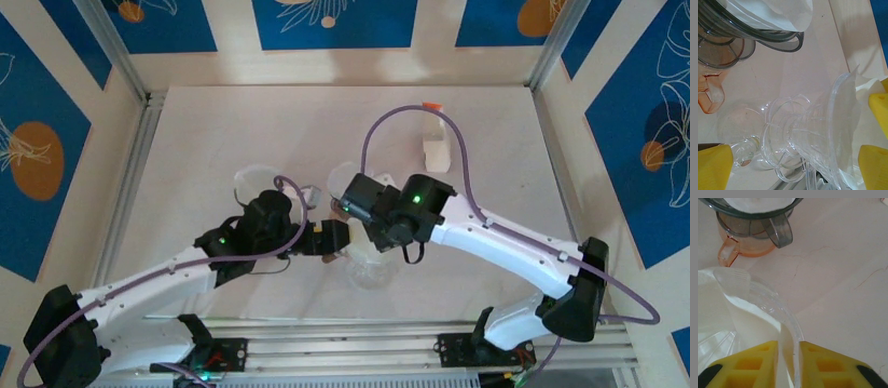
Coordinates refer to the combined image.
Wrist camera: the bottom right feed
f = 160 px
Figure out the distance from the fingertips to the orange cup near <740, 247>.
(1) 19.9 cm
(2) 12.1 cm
1
